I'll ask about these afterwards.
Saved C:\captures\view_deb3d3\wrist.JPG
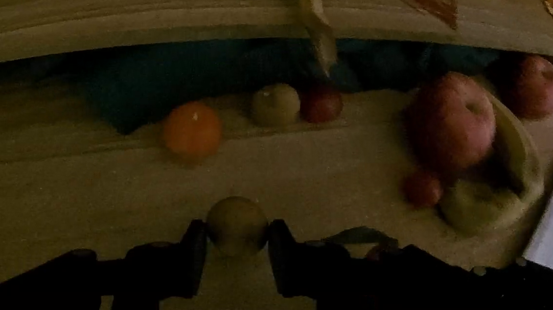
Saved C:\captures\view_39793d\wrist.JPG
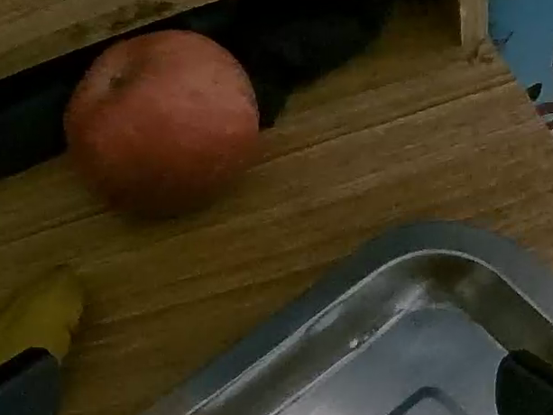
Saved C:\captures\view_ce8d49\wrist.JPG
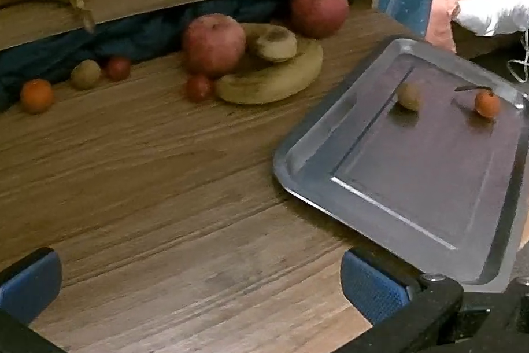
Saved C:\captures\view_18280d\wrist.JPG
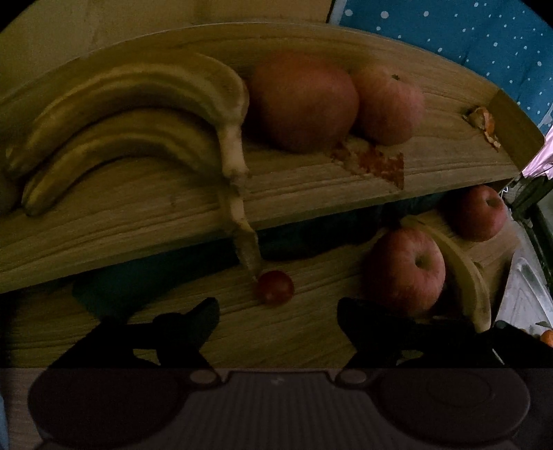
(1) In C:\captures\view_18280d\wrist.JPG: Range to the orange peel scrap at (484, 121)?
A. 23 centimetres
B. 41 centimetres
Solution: A.
